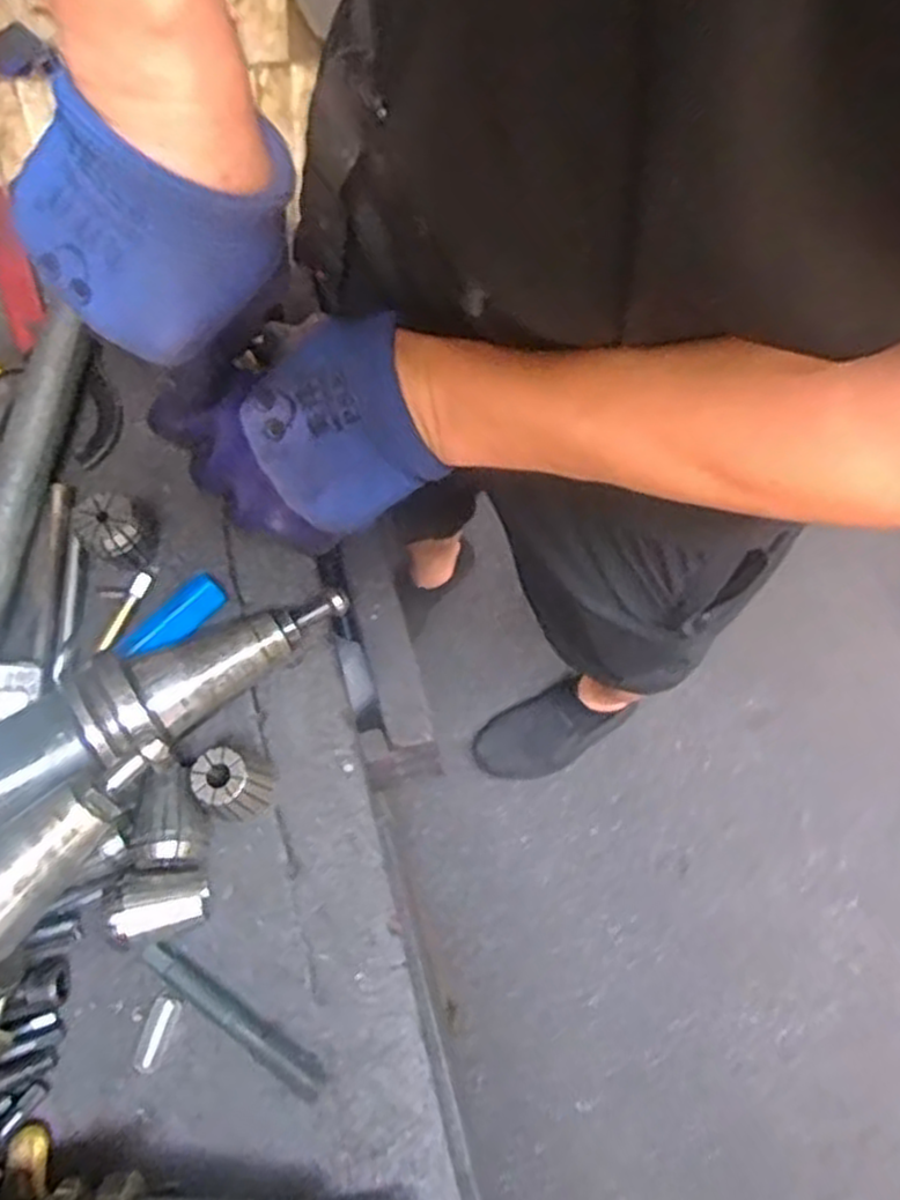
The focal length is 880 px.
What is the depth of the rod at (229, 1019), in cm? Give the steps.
Edge pixels: (147, 945), (321, 1088)
Actual size ~ 9.4 cm
Apparent size = sqrt((321 - 147)**2 + (1088 - 945)**2) = 225 px
Distance = focal length * actual size / apparent size = 880 * 9.4 / 225 = 36.8 cm
